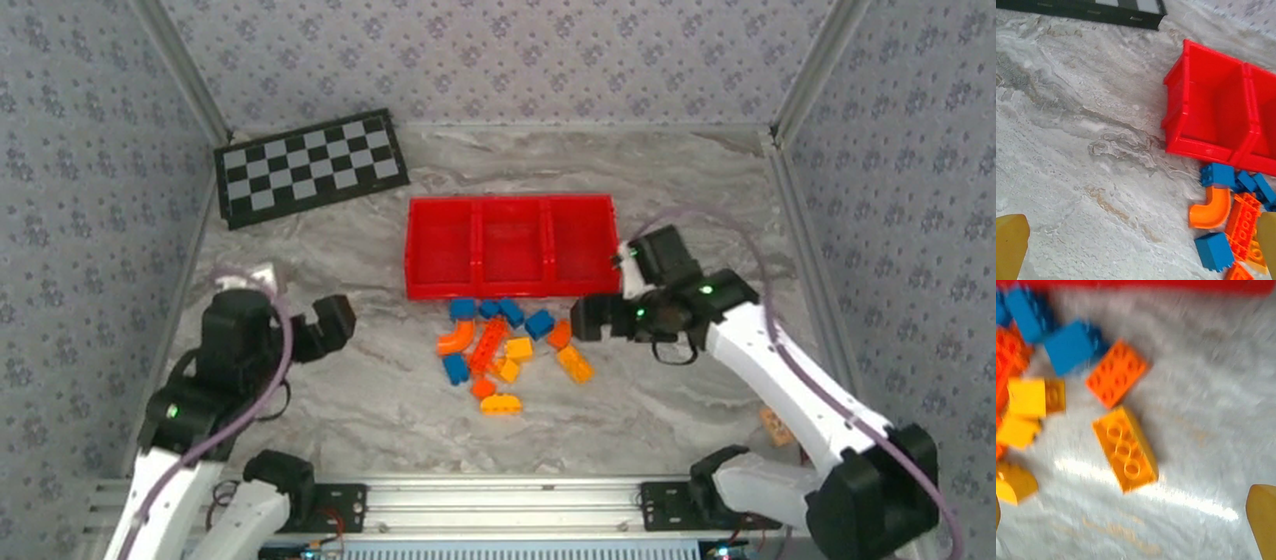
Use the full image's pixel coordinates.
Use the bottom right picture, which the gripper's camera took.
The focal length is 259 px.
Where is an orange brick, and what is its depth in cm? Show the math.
Pixel: (1116, 382)
Edges: (1095, 396), (1137, 351)
Apparent span = sqrt((1137 - 1095)^2 + (396 - 351)^2) = 62 px
Actual span: about 4.9 cm
Depth = focal length * actual span / apparent span = 259 * 4.9 / 62 = 20.5 cm
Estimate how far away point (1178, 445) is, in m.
0.211
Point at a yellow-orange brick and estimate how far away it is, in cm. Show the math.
Pixel: (1124, 449)
Edges: (1108, 412), (1144, 484)
Apparent span = sqrt((1144 - 1108)^2 + (484 - 412)^2) = 80 px
Actual span: about 6.4 cm
Depth = focal length * actual span / apparent span = 259 * 6.4 / 80 = 20.7 cm
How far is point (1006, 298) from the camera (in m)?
0.222
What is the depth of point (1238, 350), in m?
0.191
